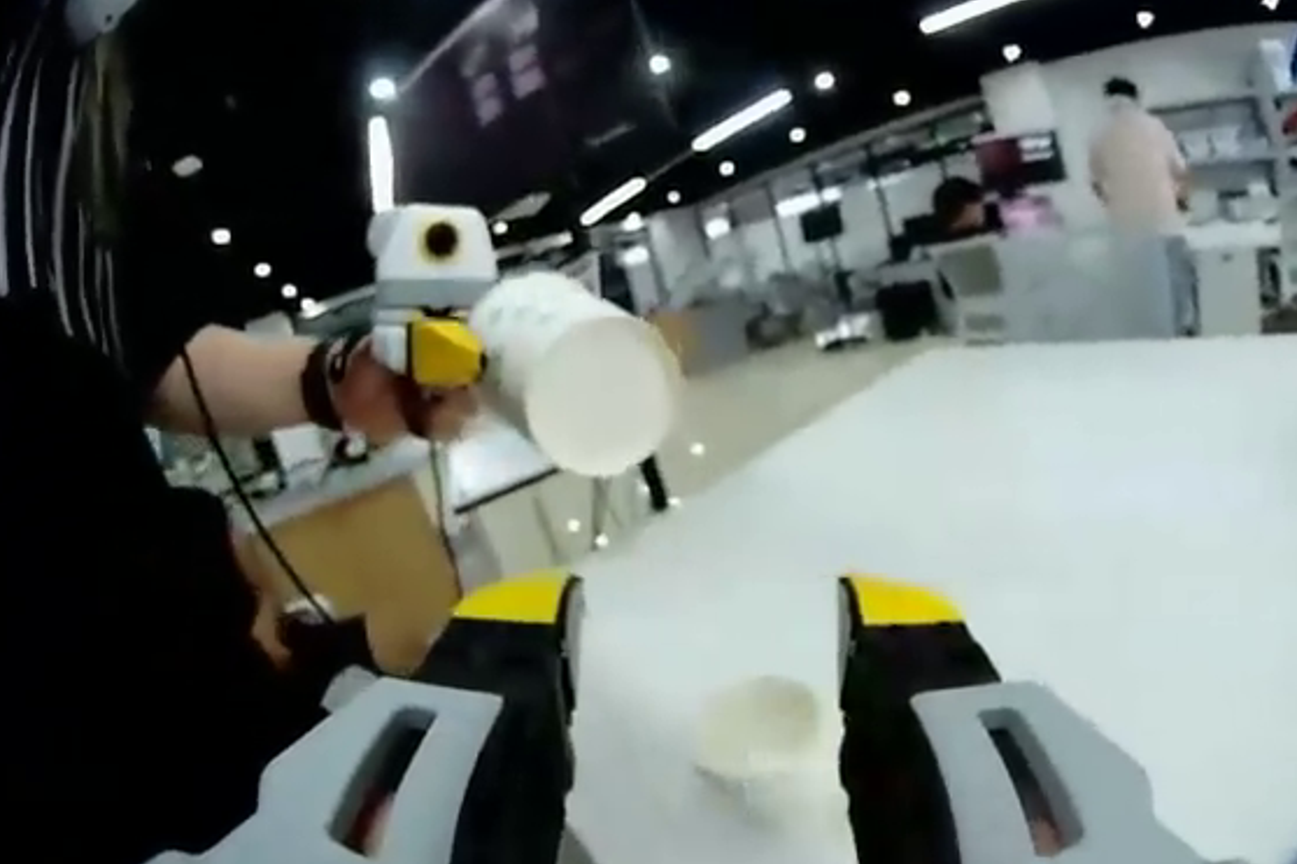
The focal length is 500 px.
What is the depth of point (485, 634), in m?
0.07
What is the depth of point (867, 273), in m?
5.18
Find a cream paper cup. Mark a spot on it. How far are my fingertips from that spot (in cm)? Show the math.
Where the fingertips would meet: pixel (743, 564), depth ≈ 12.8 cm
Cream paper cup: pixel (580, 376), depth ≈ 14.6 cm
Ahead = object depth - fingertip depth = 14.6 - 12.8 = 1.8 cm
Right of the fingertips ≈ -4.8 cm
Down from the fingertips ≈ -5.1 cm
Total distance = √(ahead² + right² + down²) = √(1.8² + (-4.8)² + (-5.1)²) = 7.2 cm
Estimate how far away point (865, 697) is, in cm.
7.0
